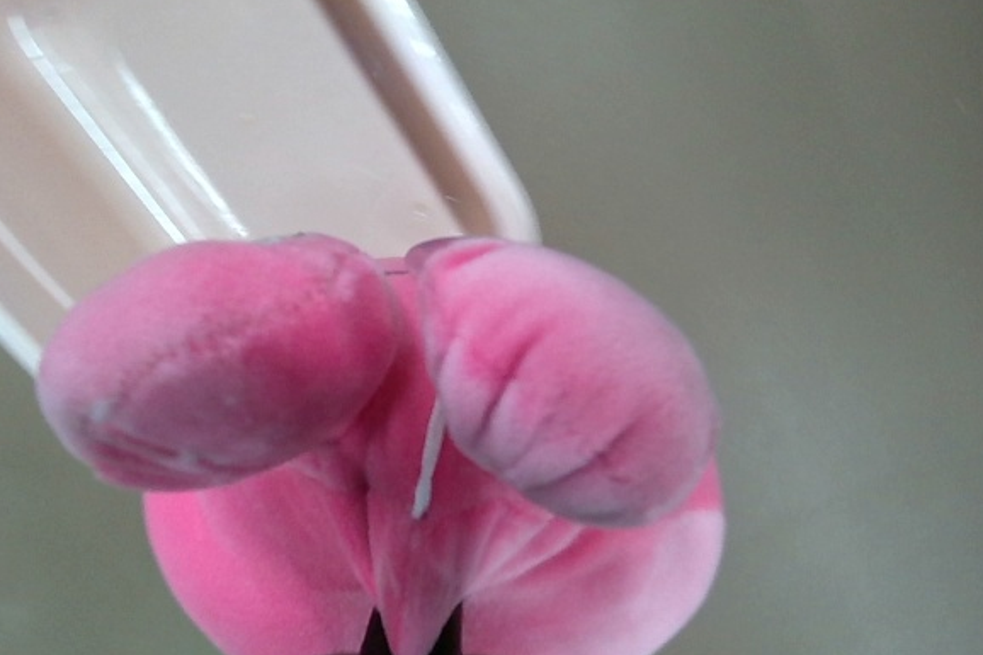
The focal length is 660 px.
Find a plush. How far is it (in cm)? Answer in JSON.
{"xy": [468, 422], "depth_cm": 12.0}
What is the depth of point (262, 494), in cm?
13.8
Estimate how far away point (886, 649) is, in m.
0.555
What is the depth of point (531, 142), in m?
0.400
